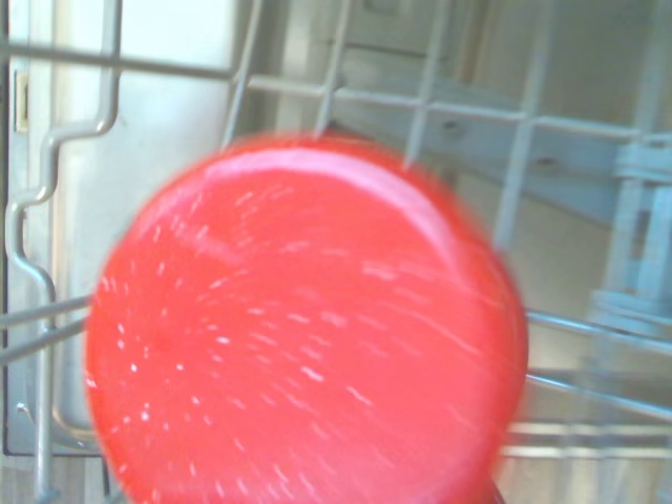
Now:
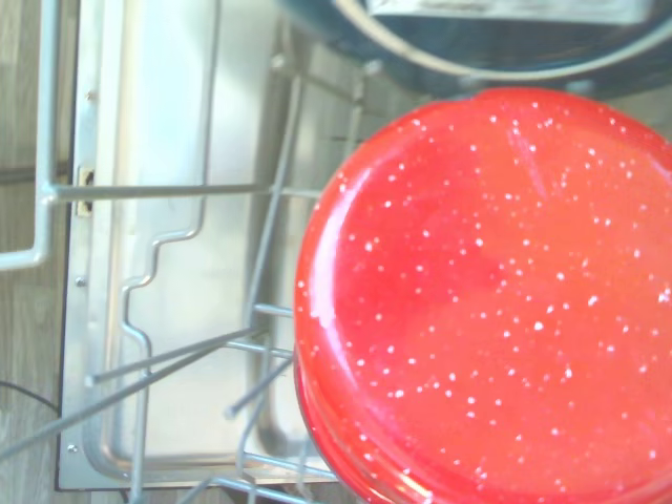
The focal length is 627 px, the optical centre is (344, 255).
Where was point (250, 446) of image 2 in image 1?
hidden
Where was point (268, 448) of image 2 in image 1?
hidden
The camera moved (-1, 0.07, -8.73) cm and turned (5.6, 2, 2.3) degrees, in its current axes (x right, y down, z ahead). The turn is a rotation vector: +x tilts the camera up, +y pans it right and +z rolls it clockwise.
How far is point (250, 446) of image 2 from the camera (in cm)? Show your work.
Match in image 1: hidden, so can't triangulate
Depth ≈ 44.1 cm
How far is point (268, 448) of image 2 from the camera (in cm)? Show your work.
Match in image 1: hidden, so can't triangulate
Depth ≈ 44.1 cm
